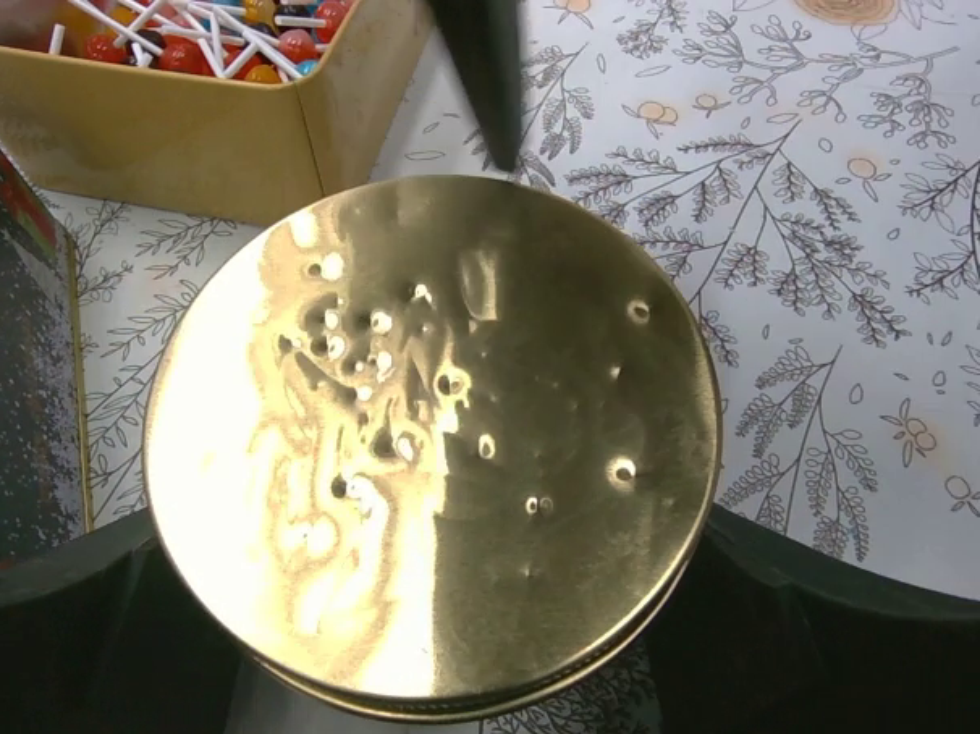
[request] Find: distance between gripper tips and the dark speckled box at (15, 472). Give it in mm.
[reply] 88 mm
[request] How far does the round gold lid at (432, 424) sit from the gripper fingertips? Give it in mm.
[reply] 63 mm
